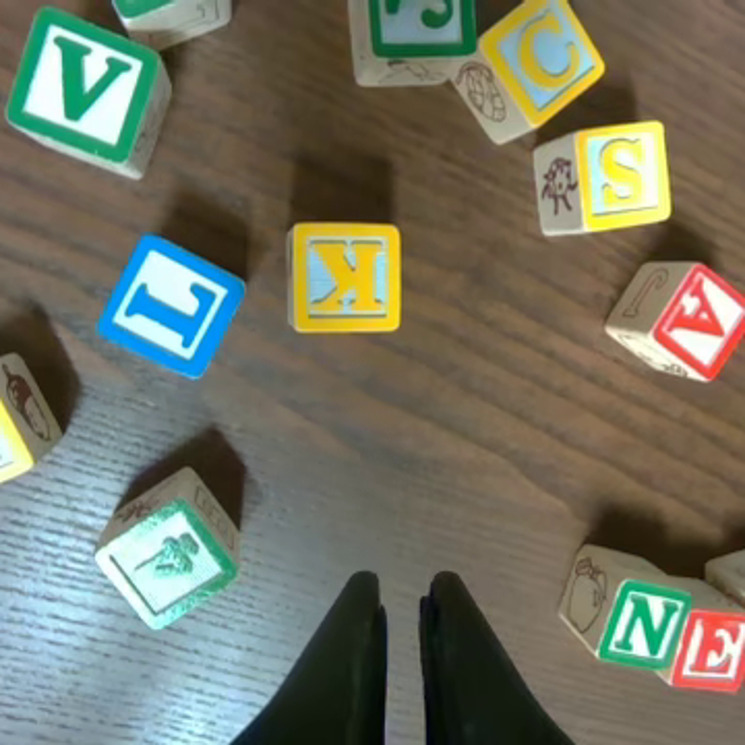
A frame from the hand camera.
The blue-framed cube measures 0.030 m across.
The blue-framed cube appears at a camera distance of 0.179 m.
